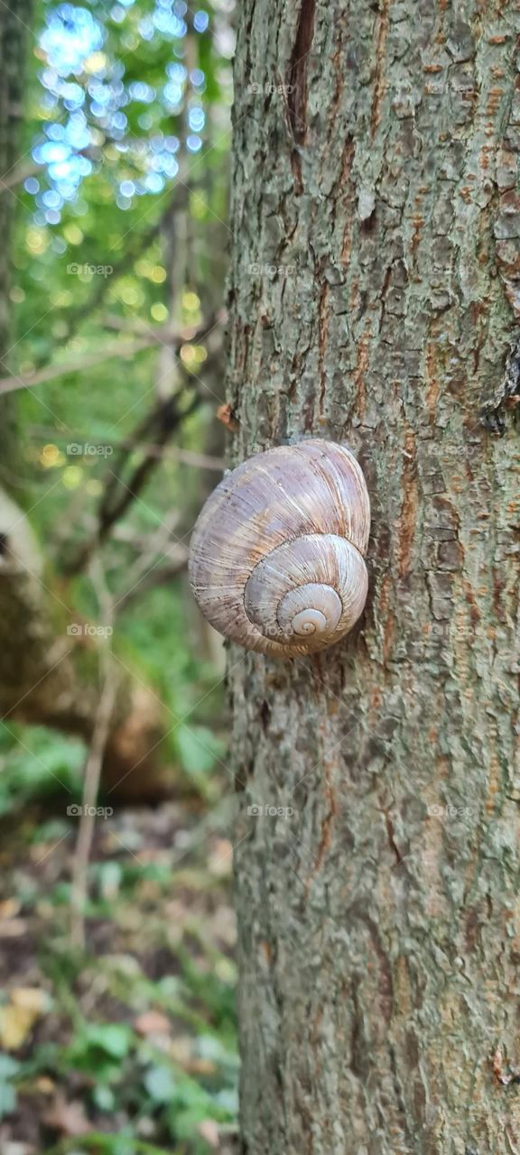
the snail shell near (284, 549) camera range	16cm
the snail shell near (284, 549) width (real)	4cm
